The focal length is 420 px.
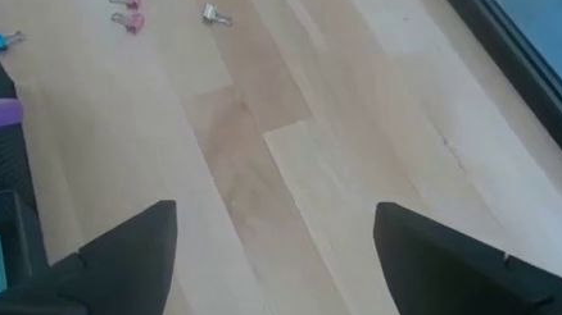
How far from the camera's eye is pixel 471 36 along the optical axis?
406mm

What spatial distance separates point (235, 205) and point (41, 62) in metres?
0.18

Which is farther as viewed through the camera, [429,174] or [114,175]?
[429,174]

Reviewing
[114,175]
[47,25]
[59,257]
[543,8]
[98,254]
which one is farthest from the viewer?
[543,8]

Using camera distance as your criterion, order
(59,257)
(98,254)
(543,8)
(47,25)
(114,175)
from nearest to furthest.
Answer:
1. (98,254)
2. (59,257)
3. (114,175)
4. (47,25)
5. (543,8)

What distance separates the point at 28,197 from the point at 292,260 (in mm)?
169

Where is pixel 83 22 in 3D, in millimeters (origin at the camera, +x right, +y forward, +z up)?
(-156, 320, 107)

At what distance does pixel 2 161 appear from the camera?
0.660 feet

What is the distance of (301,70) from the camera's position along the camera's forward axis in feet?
1.13

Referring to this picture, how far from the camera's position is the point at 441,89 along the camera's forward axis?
37.0cm

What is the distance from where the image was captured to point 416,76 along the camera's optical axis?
370mm

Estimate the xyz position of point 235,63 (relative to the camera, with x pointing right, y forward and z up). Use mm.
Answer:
(-37, 335, 75)

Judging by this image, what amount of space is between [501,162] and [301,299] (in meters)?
0.20

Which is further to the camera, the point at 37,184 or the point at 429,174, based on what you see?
the point at 429,174

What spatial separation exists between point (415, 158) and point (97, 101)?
0.792ft

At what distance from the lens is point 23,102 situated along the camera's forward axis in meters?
0.28

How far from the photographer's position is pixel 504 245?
0.32 m

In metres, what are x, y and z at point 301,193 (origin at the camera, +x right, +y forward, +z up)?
(0.013, 0.299, -0.025)

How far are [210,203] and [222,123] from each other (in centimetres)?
6.2

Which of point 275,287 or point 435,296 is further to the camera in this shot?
point 275,287

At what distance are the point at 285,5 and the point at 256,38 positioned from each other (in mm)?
49

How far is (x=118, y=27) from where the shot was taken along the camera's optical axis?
32.5 centimetres

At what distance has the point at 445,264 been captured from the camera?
3.17 inches
